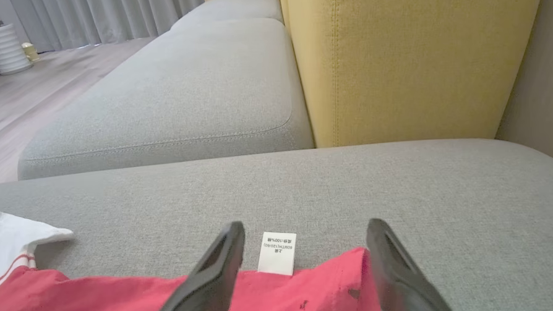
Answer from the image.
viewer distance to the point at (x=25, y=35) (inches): 138.5
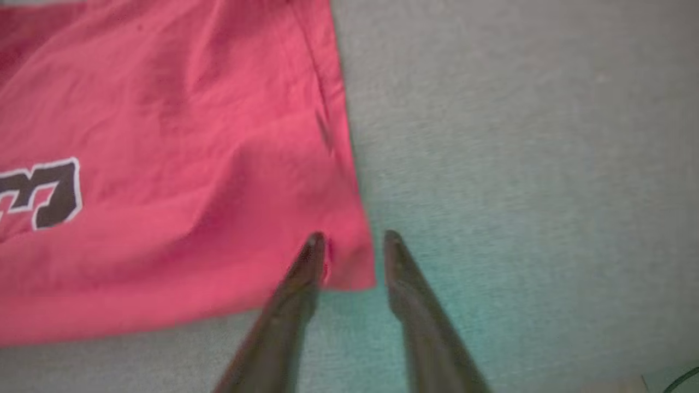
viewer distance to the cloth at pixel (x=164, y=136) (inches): 5.4
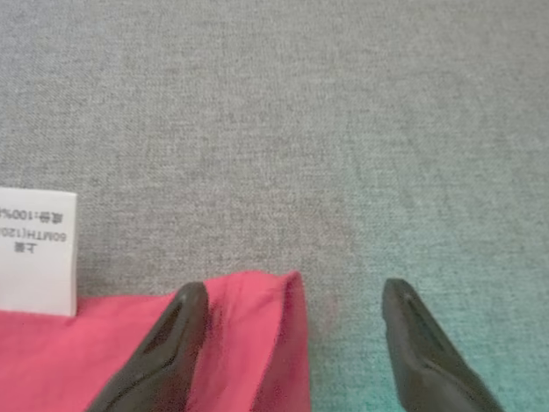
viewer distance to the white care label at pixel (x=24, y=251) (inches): 4.4
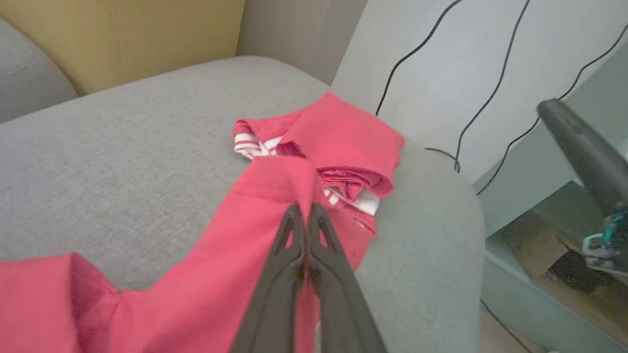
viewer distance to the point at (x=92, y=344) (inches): 5.7
